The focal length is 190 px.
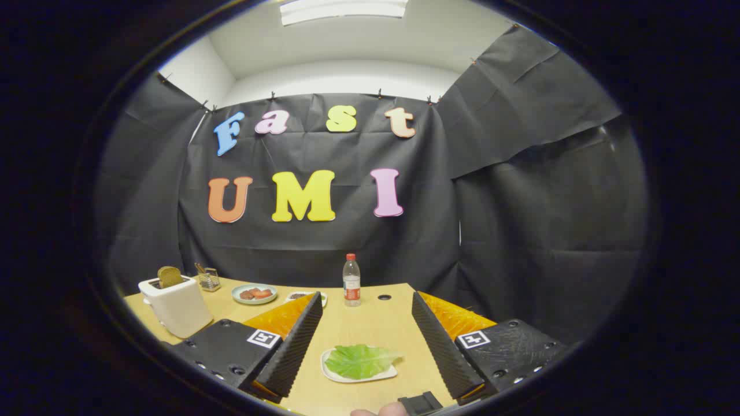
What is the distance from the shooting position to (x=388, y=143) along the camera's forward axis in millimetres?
1083

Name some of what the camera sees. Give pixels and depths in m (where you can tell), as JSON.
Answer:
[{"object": "plate", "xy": [254, 294], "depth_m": 0.556}, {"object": "small wire holder", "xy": [208, 279]}, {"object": "white toaster", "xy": [176, 306]}, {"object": "small white tray", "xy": [330, 374]}, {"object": "plastic water bottle", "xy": [351, 281]}, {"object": "green leaf", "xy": [362, 360]}]

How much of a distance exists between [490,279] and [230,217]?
1441 mm

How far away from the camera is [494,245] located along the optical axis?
2.409ft

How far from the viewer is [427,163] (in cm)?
108.4

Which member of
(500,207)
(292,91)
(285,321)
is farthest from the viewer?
(292,91)

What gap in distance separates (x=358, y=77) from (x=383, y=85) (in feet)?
0.815

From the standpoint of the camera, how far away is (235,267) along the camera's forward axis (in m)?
0.786

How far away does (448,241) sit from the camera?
100.6 cm

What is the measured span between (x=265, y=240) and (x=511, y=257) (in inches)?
47.60

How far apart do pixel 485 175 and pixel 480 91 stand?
1.914ft

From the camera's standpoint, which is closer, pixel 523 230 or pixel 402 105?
pixel 523 230

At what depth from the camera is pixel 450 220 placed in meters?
1.023

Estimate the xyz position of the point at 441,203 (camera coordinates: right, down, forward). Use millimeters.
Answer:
(383, -51, 1037)

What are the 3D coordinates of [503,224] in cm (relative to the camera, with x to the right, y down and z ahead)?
(57.2, 6.8, 68.5)

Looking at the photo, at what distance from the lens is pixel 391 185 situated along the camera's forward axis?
41.43 inches

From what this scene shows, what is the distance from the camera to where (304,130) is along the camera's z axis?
3.292ft
